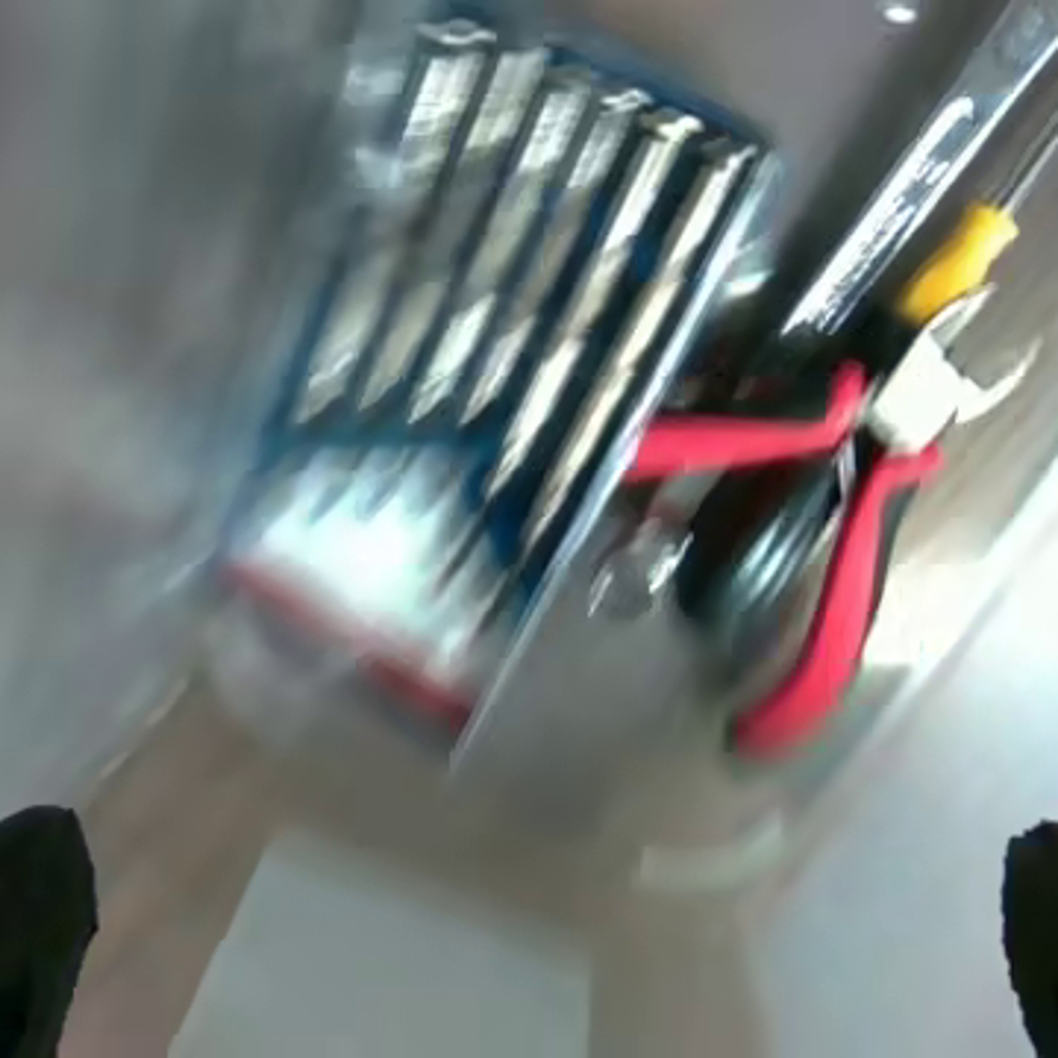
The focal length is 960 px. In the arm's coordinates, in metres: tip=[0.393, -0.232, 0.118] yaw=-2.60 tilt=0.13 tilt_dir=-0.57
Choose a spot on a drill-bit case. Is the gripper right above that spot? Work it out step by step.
Drill-bit case: pixel (489, 365)
Where the gripper would land: (578, 508)
Offset right in the image ≈ -0.020 m
Offset up in the image ≈ 0.029 m
Image right, in the arm's axes = (cos(yaw), sin(yaw)) = (cos(-2.60), sin(-2.60)) = (-0.857, -0.516)
Image up, in the arm's axes = (-sin(yaw), cos(yaw)) = (0.516, -0.857)
Move = offset right · image right + offset up · image up = -0.020 · (-0.857, -0.516) + 0.029 · (0.516, -0.857) = (0.032, -0.015) m
Goal = tip + move = (0.393, -0.232) + (0.032, -0.015) = (0.425, -0.247) m
Distance to move = √(0.032² + (-0.015)²) = 0.035 m
Lined up (within 0.02 m)? 0.035 ≥ 0.02, so no
